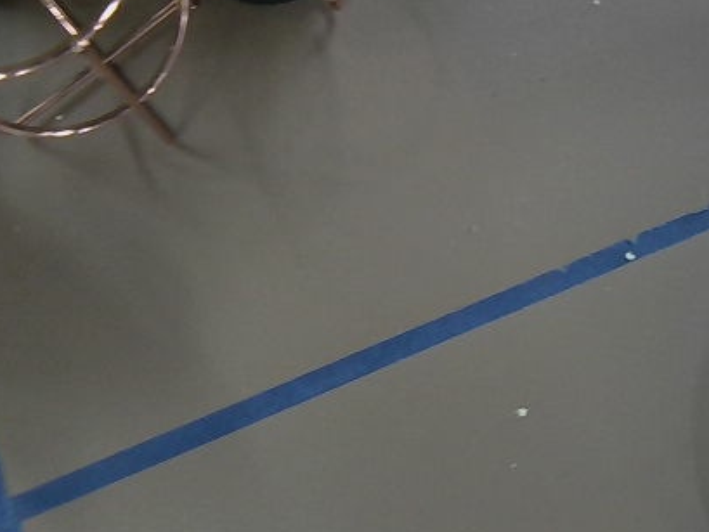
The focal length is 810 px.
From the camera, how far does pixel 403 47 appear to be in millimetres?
292

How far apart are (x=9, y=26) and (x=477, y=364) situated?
20.2cm

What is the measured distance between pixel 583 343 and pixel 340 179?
10.7 centimetres

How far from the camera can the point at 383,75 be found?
29.1 centimetres

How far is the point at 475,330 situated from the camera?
289 mm

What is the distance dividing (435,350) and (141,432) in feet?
0.34

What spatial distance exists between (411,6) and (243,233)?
103 mm

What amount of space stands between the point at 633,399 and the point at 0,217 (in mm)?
231

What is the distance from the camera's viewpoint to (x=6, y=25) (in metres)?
0.28

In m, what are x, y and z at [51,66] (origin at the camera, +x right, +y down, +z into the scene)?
(-0.105, -0.069, 0.284)

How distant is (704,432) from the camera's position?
11.56 inches

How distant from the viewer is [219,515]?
0.924 feet

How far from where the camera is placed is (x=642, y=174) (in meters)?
0.29

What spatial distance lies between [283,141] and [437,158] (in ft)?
0.18

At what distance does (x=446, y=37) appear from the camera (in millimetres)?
293

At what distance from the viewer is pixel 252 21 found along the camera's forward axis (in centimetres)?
28.9

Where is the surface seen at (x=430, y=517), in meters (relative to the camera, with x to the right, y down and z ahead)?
(0.027, 0.088, 0.286)

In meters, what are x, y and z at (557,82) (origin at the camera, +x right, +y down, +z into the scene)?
(0.076, -0.069, 0.295)
